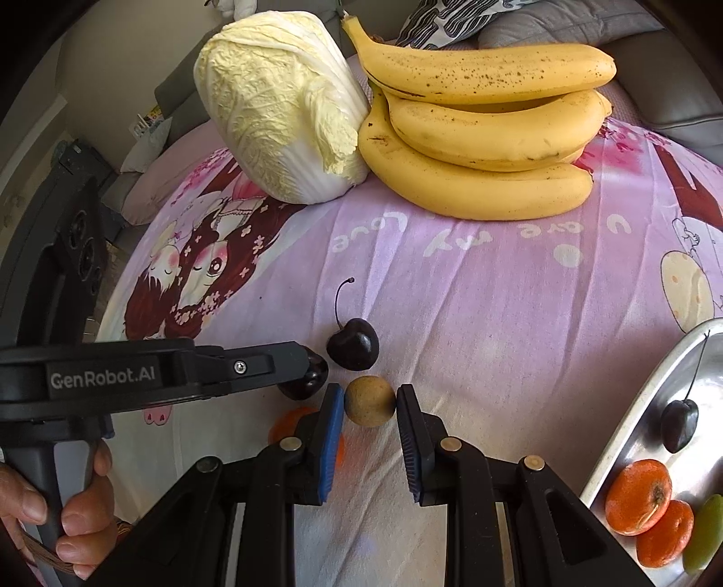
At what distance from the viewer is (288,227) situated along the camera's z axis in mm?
232

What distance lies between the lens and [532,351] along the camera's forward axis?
0.121 metres

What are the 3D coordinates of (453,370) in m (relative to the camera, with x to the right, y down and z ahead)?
(0.044, 0.026, 0.135)

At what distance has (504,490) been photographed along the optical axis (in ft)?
0.210

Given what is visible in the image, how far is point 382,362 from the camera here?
152 mm

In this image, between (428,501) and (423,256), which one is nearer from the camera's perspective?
(428,501)

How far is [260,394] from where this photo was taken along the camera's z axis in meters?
0.173

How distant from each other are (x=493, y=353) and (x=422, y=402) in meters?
0.044

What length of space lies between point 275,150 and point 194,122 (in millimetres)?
1591

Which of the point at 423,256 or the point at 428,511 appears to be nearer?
the point at 428,511

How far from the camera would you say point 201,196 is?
1.142ft

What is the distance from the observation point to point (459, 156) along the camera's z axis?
0.443 feet

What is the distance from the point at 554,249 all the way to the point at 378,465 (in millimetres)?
158

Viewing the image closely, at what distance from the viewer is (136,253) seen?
15.29 inches

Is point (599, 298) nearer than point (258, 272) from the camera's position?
Yes

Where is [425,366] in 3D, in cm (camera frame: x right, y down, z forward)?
(3.1, 2.5, 14.2)

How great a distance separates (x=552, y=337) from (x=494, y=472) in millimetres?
84
